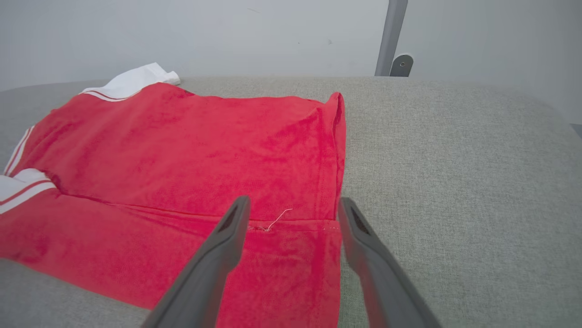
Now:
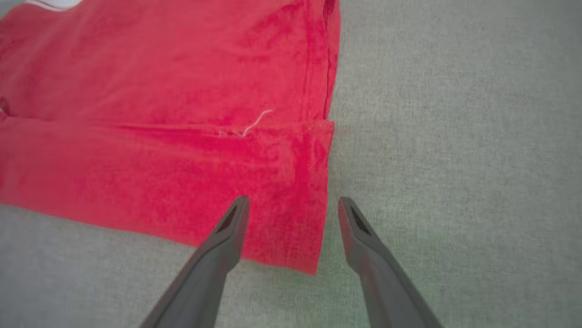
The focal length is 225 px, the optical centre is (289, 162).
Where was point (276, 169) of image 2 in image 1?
[295, 261]
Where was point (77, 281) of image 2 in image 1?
out of view
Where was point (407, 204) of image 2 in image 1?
hidden
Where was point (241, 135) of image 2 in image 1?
[265, 229]
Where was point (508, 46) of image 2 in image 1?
[488, 151]
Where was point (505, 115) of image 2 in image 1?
[491, 214]
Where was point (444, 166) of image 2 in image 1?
[441, 262]
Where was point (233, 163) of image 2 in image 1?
[256, 252]
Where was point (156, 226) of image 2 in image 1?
hidden
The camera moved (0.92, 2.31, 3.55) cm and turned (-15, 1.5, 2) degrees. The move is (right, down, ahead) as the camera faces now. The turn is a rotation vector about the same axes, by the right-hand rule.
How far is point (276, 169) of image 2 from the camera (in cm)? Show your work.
In image 1: (295, 261)
Lens distortion: small
Without the rotation = (295, 261) rotated by (15, -1.5, -2) degrees = (291, 196)
Shift in y = 196 − 169 = 27 px
Pixels from centre = 196 − 162 = 34 px
Depth = (focal length × move down − pixels from centre × move ahead) ÷ shift = (225 × 2.31 − 34 × 3.55) ÷ 27 = (519.75 − 120.7) ÷ 27 = 399.05 ÷ 27 = 14.8 cm
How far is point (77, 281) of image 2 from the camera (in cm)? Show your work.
In image 1: out of view, so can't triangulate
Estimated depth ≈ 15.1 cm
